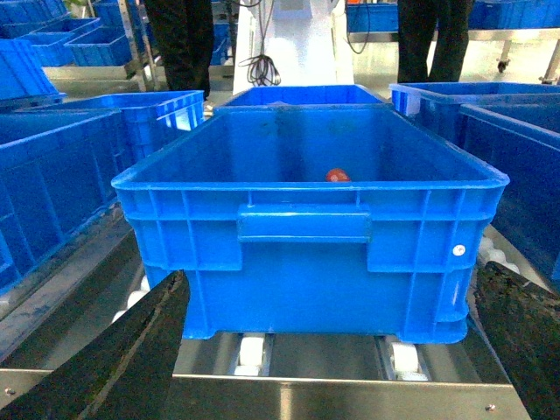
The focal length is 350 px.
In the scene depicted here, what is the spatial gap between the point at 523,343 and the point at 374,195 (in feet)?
0.617

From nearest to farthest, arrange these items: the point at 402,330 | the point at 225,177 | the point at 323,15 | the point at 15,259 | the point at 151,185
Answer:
the point at 151,185, the point at 402,330, the point at 15,259, the point at 225,177, the point at 323,15

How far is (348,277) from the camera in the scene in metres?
0.297

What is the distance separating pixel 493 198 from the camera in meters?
0.263

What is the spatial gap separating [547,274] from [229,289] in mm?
399

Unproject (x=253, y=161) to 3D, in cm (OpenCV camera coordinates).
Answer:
(-6.3, -10.9, 68.6)

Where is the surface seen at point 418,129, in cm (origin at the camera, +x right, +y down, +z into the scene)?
(17.5, -11.5, 46.1)

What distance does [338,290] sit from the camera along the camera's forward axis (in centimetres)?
30.4

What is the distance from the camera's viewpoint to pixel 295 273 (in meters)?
0.297

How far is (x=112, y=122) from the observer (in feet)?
2.233

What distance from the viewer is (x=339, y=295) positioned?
30.7 centimetres

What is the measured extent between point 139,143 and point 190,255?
1.861ft

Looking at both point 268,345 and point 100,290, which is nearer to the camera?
point 268,345

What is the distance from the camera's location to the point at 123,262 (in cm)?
50.8

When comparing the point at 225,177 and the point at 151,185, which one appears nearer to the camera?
the point at 151,185

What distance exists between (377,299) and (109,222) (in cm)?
52.7

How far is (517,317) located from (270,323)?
263mm

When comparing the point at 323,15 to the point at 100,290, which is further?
the point at 323,15

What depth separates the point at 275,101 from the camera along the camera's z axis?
108.7 cm

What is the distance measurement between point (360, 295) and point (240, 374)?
0.449 feet

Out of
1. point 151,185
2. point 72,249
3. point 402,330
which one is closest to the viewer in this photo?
point 151,185

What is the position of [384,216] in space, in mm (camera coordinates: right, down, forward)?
(75, 0, 266)

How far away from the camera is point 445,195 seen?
0.860ft
